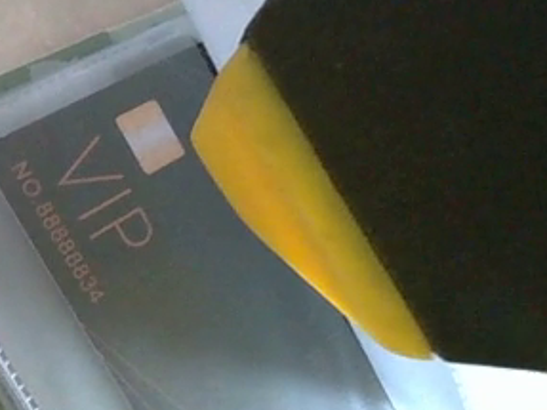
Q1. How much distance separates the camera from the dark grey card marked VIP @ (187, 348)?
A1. That's 5 inches.

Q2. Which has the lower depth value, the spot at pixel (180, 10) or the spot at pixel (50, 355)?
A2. The spot at pixel (50, 355), I think.

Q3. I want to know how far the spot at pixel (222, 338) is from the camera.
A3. The spot at pixel (222, 338) sits about 5 inches away.

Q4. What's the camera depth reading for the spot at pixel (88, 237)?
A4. It's roughly 5 inches from the lens.

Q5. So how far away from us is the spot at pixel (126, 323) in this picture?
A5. That's 5 inches.

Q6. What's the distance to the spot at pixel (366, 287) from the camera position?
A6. Roughly 3 inches from the viewpoint.

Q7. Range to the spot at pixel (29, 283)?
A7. Its depth is about 5 inches.

